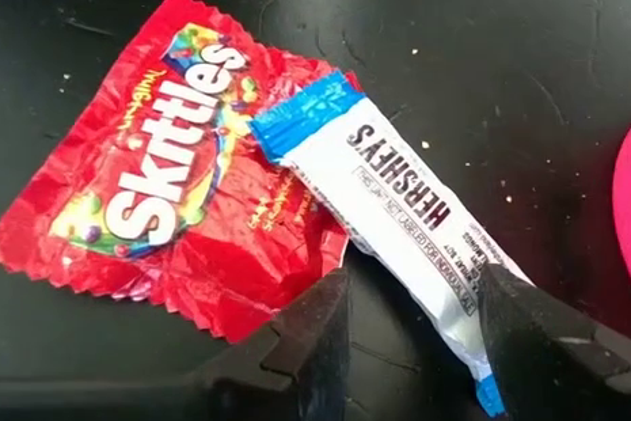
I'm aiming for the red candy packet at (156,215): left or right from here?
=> It's left for the red candy packet at (156,215).
